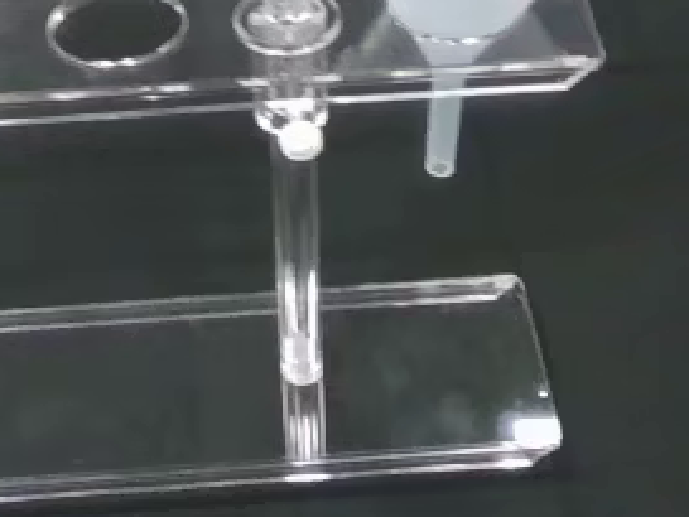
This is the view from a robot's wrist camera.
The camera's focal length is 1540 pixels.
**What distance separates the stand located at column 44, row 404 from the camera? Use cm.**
That's 62.4 centimeters.

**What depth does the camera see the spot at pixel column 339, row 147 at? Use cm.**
Somewhere near 74.6 centimeters.

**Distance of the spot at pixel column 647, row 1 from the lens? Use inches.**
It's 32.8 inches away.

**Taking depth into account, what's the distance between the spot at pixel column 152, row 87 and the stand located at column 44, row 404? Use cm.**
The distance is about 19.4 centimeters.

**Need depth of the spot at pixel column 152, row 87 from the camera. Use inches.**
Estimated at 18.8 inches.

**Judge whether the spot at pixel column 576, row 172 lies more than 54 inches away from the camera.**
no

